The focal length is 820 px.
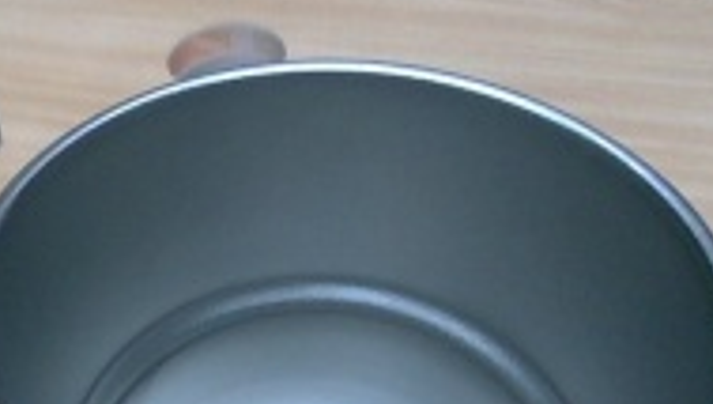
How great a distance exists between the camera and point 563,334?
109 mm

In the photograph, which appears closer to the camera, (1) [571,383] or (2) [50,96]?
(1) [571,383]

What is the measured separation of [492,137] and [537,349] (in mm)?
29

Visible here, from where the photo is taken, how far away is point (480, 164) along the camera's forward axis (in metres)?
0.110

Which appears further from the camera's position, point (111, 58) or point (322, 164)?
point (111, 58)

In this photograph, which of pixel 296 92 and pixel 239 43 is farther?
pixel 239 43

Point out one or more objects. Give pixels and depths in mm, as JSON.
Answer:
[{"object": "steel cup", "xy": [352, 398], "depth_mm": 132}]

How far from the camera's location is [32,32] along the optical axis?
36.1 centimetres

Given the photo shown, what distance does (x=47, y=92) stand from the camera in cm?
32.6

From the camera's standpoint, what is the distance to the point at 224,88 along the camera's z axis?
10.4 cm

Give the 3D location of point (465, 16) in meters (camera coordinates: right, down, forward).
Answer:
(0.045, -0.079, 0.366)

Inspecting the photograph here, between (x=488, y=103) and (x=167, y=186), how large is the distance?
4.2cm

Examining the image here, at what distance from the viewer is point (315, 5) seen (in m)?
0.374

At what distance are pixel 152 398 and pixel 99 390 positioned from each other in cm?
1.2

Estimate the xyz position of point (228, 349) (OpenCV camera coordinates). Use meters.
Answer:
(-0.020, 0.023, 0.125)

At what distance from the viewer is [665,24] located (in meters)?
0.361

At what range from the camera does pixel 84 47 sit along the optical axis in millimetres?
351

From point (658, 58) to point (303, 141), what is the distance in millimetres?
265
